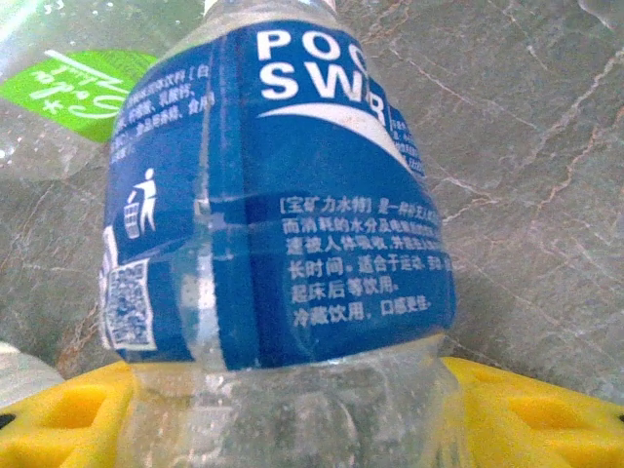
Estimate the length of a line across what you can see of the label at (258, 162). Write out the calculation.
True size ≈ 5.9 cm
Edge pixels: (241, 29), (285, 365)
Size in pixels = √((285 - 241)² + (365 - 29)²) = 339 px
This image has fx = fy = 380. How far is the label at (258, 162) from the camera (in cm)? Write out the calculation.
Distance from the camera = focal length × true size / size in pixels = 380 × 5.9 / 339 = 6.6 cm
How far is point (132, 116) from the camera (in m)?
0.072
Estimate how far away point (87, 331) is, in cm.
13.2
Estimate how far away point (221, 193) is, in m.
0.060
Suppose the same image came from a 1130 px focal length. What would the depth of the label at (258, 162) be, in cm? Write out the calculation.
Distance from the camera = focal length × true size / size in pixels = 1130 × 5.9 / 339 = 19.7 cm
